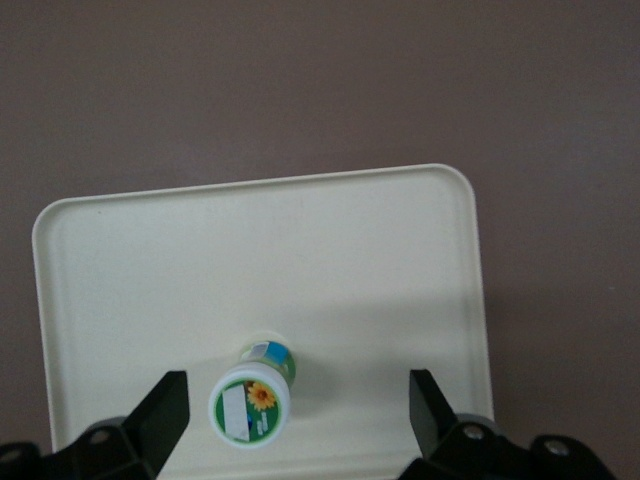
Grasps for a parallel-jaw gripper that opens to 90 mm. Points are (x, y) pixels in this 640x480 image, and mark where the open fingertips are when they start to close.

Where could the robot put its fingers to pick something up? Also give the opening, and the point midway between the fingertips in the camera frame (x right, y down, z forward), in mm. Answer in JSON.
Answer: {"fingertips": [[209, 371], [301, 413]], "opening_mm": 76, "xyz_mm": [-52, 114, 288]}

